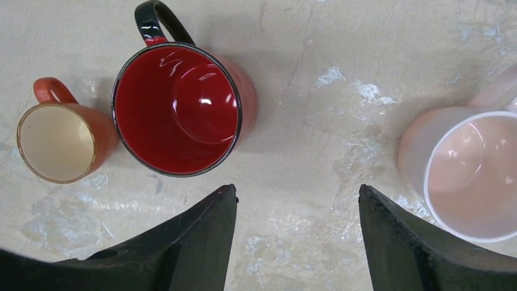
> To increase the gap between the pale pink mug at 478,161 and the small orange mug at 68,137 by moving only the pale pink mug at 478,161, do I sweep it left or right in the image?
Right
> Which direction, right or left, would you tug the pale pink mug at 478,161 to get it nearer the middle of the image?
Left
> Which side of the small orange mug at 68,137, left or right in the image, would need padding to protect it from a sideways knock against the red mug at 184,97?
Right
